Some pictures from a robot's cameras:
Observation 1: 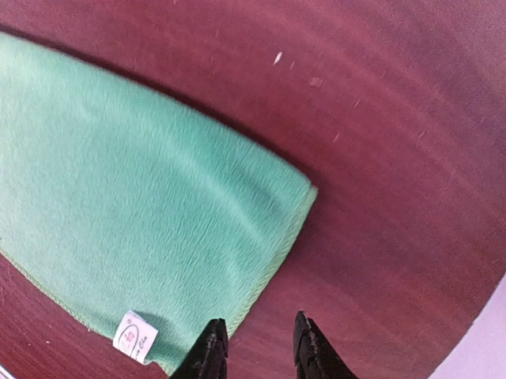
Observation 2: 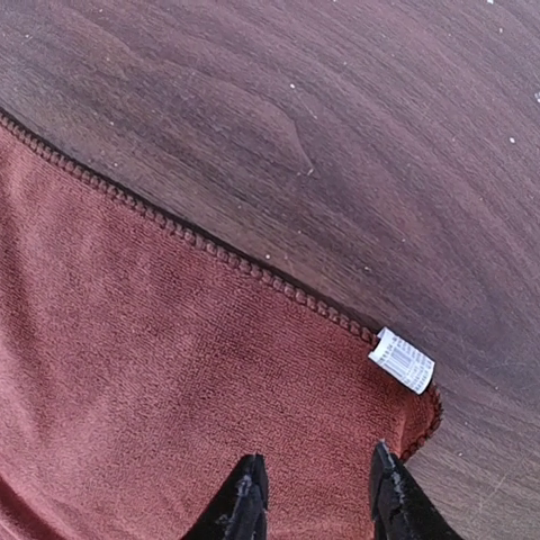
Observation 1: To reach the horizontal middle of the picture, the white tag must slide right.
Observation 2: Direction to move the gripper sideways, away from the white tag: left.
